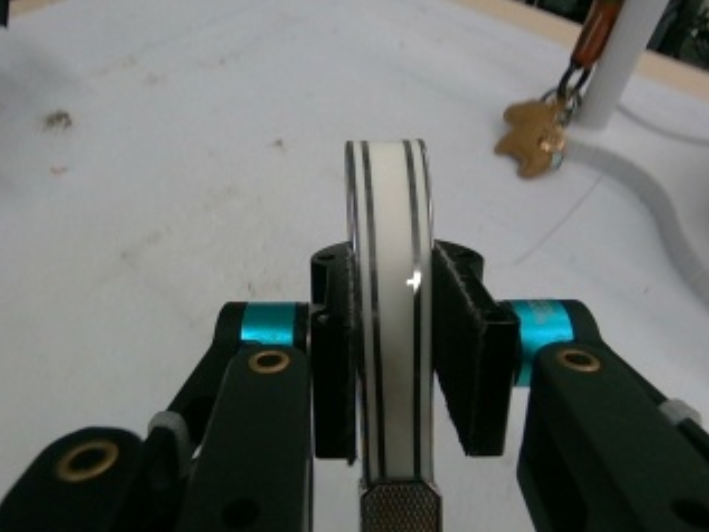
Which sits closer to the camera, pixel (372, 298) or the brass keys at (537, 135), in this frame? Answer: pixel (372, 298)
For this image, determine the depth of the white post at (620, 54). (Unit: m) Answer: approx. 0.272 metres
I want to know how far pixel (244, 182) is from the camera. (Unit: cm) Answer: approx. 28.9 centimetres
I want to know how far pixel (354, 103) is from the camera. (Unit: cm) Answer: approx. 34.0 centimetres
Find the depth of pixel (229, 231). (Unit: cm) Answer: approx. 26.4 centimetres
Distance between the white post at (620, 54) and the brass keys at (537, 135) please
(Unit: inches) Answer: approx. 2.3 inches
